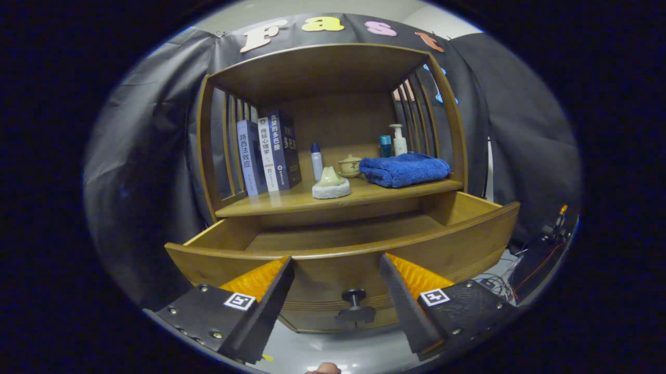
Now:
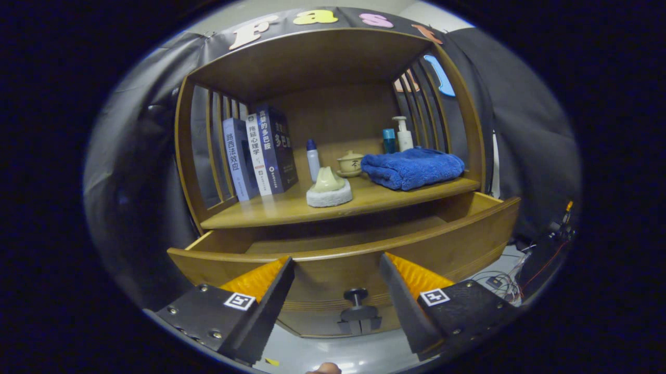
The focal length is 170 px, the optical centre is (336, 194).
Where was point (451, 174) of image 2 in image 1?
[436, 175]
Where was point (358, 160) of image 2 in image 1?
[357, 162]
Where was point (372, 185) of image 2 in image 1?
[368, 184]
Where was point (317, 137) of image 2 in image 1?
[320, 141]
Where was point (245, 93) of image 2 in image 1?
[256, 97]
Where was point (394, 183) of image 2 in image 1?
[385, 181]
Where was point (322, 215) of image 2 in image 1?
[325, 205]
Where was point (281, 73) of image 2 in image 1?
[291, 81]
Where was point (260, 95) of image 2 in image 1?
[270, 100]
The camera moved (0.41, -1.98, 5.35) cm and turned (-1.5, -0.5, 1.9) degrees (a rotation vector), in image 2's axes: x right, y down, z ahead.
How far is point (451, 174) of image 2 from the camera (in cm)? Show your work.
Same point in image 1: (436, 175)
Lens distortion: too large to triangulate
Depth by eye ≈ 25.7 cm
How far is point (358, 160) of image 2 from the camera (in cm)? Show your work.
Same point in image 1: (357, 162)
Lens distortion: small
Corrected for the turn = (357, 162) rotated by (1.5, 0.5, -1.9) degrees = (357, 157)
Shift in y = 157 − 160 = -3 px, too small to triangulate
Depth by eye ≈ 44.3 cm
